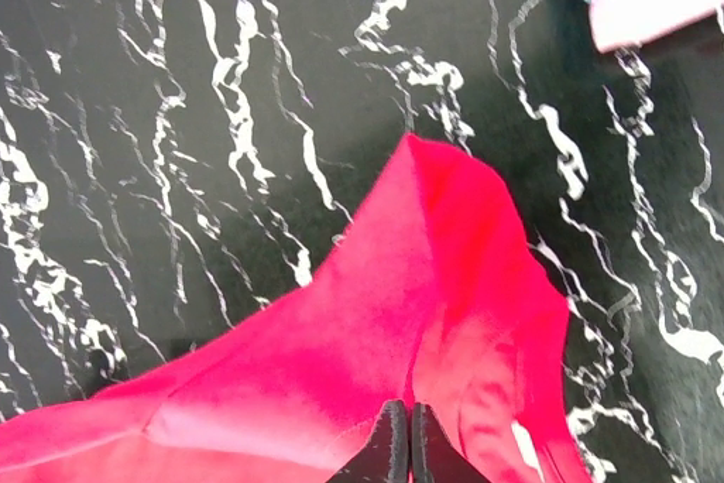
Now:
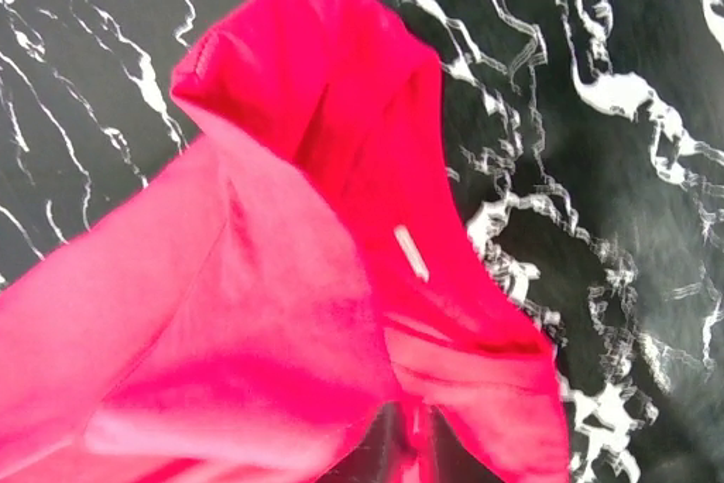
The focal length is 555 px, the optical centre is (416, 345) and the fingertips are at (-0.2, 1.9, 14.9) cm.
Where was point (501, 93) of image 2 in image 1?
[599, 328]
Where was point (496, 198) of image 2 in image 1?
[586, 405]
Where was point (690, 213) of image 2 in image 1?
out of view
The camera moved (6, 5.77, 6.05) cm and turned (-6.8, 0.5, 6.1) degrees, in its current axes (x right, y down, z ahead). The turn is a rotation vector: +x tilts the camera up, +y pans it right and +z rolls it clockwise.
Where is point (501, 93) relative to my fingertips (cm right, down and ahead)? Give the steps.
Match in image 1: (599, 328)
Lens distortion: small
Corrected for the turn = (599, 328) rotated by (6.8, -0.5, -6.1) degrees = (590, 242)
Parallax in y = 242 - 93 = 149 px
Pixels from centre = 242 - 345 = -103 px
Depth = (focal length · move down - pixels from centre · move ahead) / parallax = (555 · 5.77 - (-103) · 6.05) / 149 = (3202.35 - (-623.15)) / 149 = 3825.5 / 149 = 25.7 cm
Right of the camera = (x - centre x) · depth / focal length = (501 - 416) · 25.7 / 555 = 3.9 cm
Down from the camera = (y - centre y) · depth / focal length = (93 - 345) · 25.7 / 555 = -11.7 cm
Offset = (right, down, depth) - fingertips = (3.9, -11.7, 25.7) - (-0.2, 1.9, 14.9) = (4.1, -13.6, 10.8) cm
Would the fingertips close on that exact spot? no
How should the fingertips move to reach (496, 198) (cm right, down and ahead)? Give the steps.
Match in image 1: (586, 405)
Lens distortion: small
Corrected for the turn = (586, 405) rotated by (6.8, -0.5, -6.1) degrees = (582, 321)
Parallax in y = 321 - 198 = 123 px
Pixels from centre = 321 - 345 = -24 px
Depth = (focal length · move down - pixels from centre · move ahead) / parallax = (555 · 5.77 - (-24) · 6.05) / 123 = (3202.35 - (-145.2)) / 123 = 3347.55 / 123 = 27.2 cm
Right of the camera = (x - centre x) · depth / focal length = (496 - 416) · 27.2 / 555 = 3.9 cm
Down from the camera = (y - centre y) · depth / focal length = (198 - 345) · 27.2 / 555 = -7.2 cm
Offset = (right, down, depth) - fingertips = (3.9, -7.2, 27.2) - (-0.2, 1.9, 14.9) = (4.1, -9.1, 12.3) cm
Would the fingertips close on that exact spot? no
